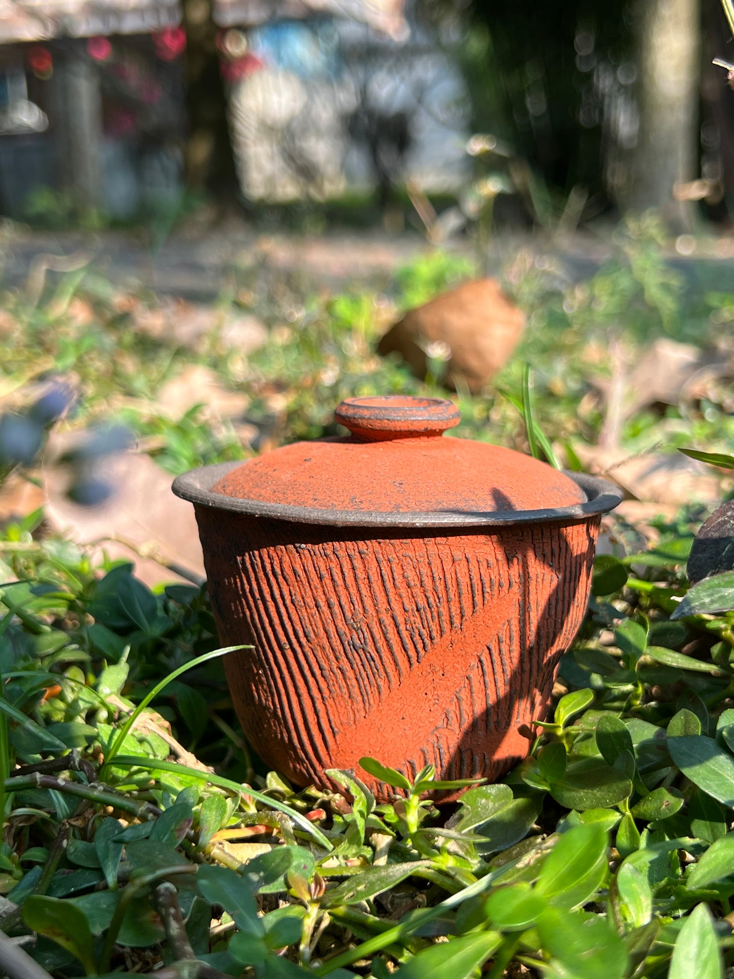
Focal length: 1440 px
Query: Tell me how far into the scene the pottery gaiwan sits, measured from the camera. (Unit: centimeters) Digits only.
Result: 31.5
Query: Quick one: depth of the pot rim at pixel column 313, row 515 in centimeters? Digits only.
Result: 30.9
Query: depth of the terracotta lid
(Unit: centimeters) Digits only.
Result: 32.7
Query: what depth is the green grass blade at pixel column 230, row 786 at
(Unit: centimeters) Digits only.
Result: 31.6
